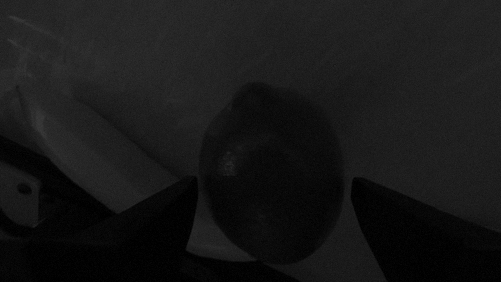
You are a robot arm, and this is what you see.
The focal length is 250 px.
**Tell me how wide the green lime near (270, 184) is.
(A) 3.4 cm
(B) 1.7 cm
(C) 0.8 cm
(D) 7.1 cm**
(D) 7.1 cm

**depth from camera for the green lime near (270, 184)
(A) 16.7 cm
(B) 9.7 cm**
(B) 9.7 cm

